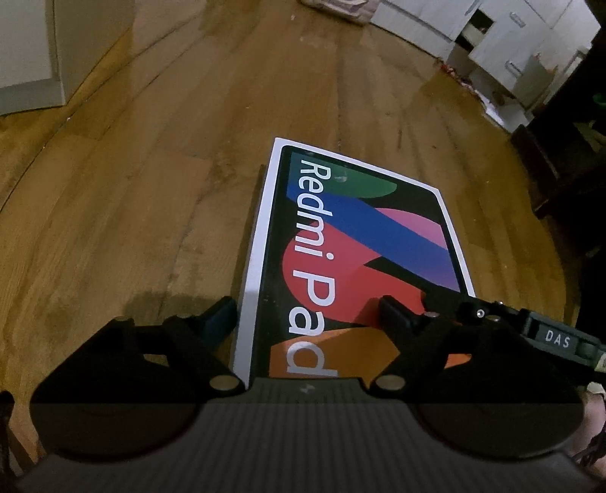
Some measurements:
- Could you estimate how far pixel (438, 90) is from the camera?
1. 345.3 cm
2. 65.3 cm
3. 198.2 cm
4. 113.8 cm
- 2.
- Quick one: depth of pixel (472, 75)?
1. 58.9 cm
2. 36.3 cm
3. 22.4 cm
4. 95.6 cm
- 4.
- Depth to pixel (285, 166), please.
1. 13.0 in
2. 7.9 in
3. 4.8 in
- 2.
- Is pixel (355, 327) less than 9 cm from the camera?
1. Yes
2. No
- 2.
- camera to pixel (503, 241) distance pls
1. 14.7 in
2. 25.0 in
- 1.
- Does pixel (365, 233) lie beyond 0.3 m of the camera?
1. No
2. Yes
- 1.
